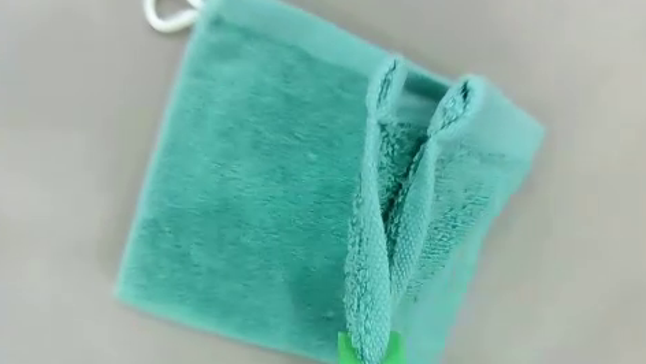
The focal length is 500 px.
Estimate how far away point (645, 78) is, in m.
0.310
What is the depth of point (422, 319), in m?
0.286
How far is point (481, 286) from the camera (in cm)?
30.2
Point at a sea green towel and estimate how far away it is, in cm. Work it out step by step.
Pixel: (327, 182)
Edges: (161, 135), (476, 258)
Size in the image = sqrt((476 - 161)^2 + (258 - 135)^2) = 338 px
True size ≈ 18.5 cm
Distance from the camera = focal length * true size / size in the image = 500 * 18.5 / 338 = 27.4 cm
